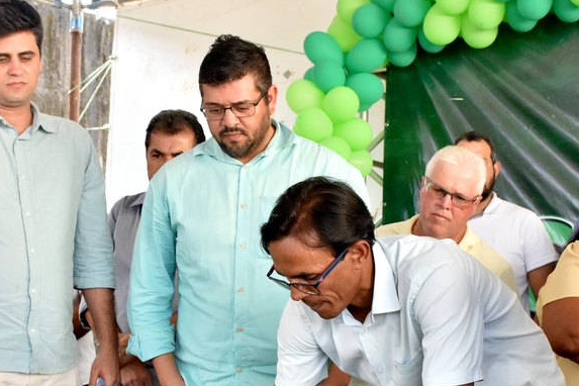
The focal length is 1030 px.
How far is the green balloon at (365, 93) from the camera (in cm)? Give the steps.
Edge pixels: (351, 73), (370, 107)
Actual size ≈ 17.7 cm
Size in pixels = √((370 - 351)² + (107 - 73)²) = 39 px
Depth = focal length × actual size / size in pixels = 1030 × 17.7 / 39 = 467.5 cm
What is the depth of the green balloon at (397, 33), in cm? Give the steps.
Edge pixels: (381, 35), (416, 35)
Actual size ≈ 16.1 cm
Size in pixels = 416 - 381 = 35 px
Depth = focal length × actual size / size in pixels = 1030 × 16.1 / 35 = 473.8 cm
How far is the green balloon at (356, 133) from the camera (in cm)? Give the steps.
Edge pixels: (334, 133), (373, 133)
Actual size ≈ 17.8 cm
Size in pixels = 373 - 334 = 39 px
Depth = focal length × actual size / size in pixels = 1030 × 17.8 / 39 = 470.1 cm
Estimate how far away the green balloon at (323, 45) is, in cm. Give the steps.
Edge pixels: (303, 50), (342, 50)
Actual size ≈ 18.3 cm
Size in pixels = 342 - 303 = 39 px
Depth = focal length × actual size / size in pixels = 1030 × 18.3 / 39 = 483.3 cm
